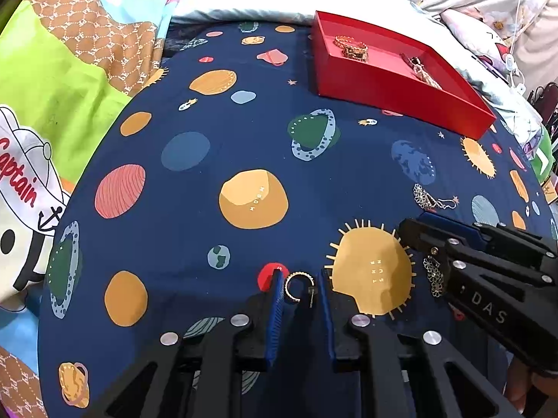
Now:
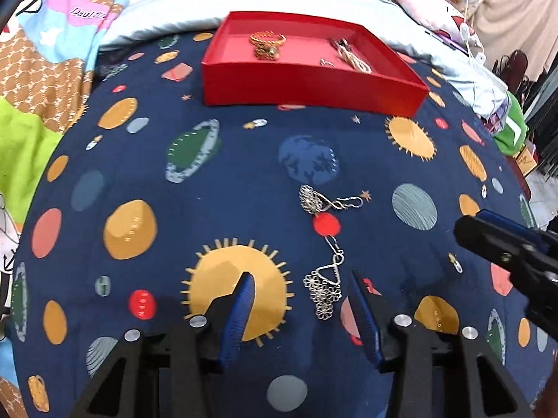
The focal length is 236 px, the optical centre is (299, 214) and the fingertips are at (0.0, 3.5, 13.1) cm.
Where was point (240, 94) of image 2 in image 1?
[353, 91]
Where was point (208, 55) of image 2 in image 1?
[320, 47]
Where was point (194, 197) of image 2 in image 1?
[325, 177]
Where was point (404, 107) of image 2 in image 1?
[472, 130]
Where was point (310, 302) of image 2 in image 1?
[427, 282]
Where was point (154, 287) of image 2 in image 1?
[288, 261]
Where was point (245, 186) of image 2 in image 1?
[370, 175]
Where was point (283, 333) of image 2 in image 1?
[409, 307]
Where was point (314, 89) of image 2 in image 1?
[410, 100]
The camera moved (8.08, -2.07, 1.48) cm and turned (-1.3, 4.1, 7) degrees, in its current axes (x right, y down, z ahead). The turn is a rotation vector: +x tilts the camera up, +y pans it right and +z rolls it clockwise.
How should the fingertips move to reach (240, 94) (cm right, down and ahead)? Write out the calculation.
Same point in image 1: (353, 91)
Lens distortion: too large to triangulate
Depth by eye ≈ 20.0 cm
Right of the camera ≈ -5.7 cm
Down from the camera ≈ -11.6 cm
Offset = (right, down, depth) - fingertips = (-5.7, -11.6, 20.0) - (0.0, 3.5, 13.1) = (-5.7, -15.1, 6.9) cm
Between the fingers? no
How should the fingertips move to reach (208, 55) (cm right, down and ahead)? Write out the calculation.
Same point in image 1: (320, 47)
Lens distortion: too large to triangulate
Depth by eye ≈ 17.7 cm
Right of the camera ≈ -8.8 cm
Down from the camera ≈ -15.4 cm
Offset = (right, down, depth) - fingertips = (-8.8, -15.4, 17.7) - (0.0, 3.5, 13.1) = (-8.8, -18.9, 4.6) cm
Between the fingers? no
